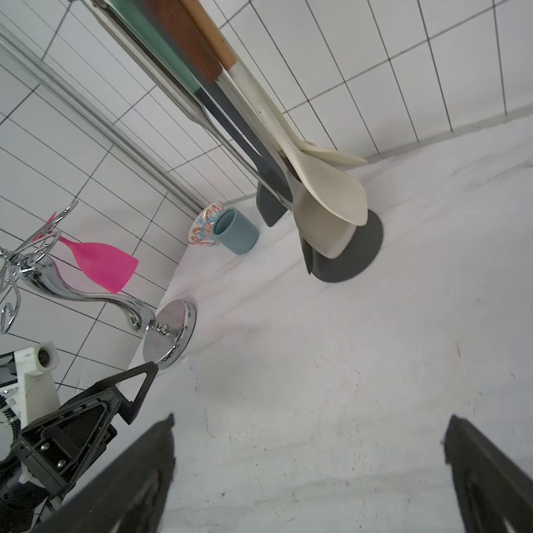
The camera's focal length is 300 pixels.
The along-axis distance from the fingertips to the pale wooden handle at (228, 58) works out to 26.9 centimeters.
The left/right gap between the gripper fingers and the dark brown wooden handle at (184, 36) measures 11.1 centimeters left.
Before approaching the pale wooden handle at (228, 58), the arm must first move 7.9 centimeters left and 12.6 centimeters up.
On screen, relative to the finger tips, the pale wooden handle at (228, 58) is higher.
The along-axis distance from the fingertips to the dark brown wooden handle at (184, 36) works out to 25.1 centimeters.
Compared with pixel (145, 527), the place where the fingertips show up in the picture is higher.
